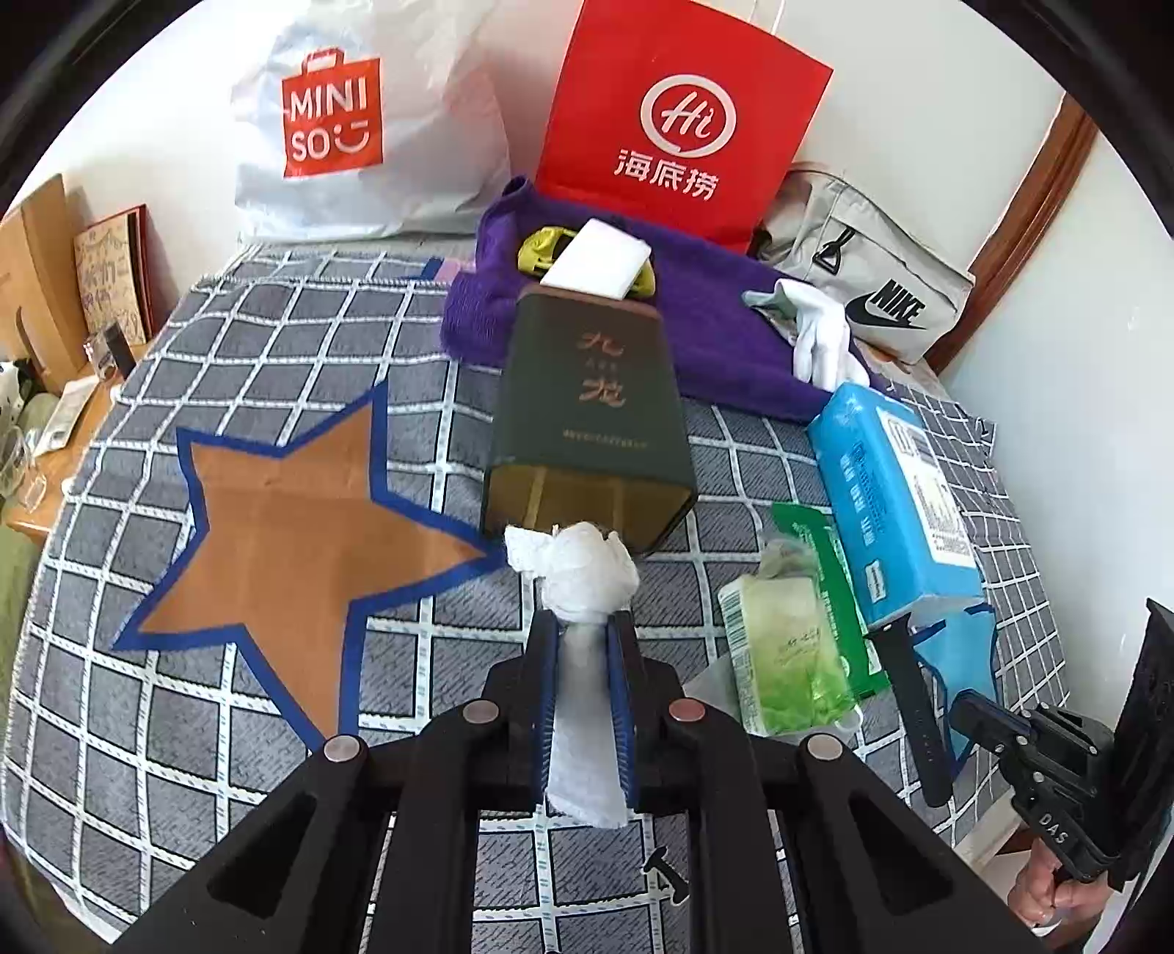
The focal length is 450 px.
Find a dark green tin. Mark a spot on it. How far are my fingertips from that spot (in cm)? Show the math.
Where the fingertips would meet: at (579, 627), depth ≈ 13.1 cm
Dark green tin: at (591, 410), depth ≈ 16.8 cm
Forward = object depth - fingertip depth = 16.8 - 13.1 = 3.7 cm
Right of the fingertips ≈ 0.4 cm
Down from the fingertips ≈ -7.2 cm
Total distance = sqrt(forward^2 + right^2 + down^2) = sqrt(3.7^2 + 0.4^2 + (-7.2)^2) = 8.1 cm
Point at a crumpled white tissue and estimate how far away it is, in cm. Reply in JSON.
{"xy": [587, 569], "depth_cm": 11.5}
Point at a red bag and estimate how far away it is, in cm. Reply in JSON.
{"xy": [678, 128], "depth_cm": 27.8}
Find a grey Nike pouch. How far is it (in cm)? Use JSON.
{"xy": [877, 293], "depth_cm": 38.8}
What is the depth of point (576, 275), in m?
0.259
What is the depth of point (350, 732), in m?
0.138
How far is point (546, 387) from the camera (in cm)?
17.0
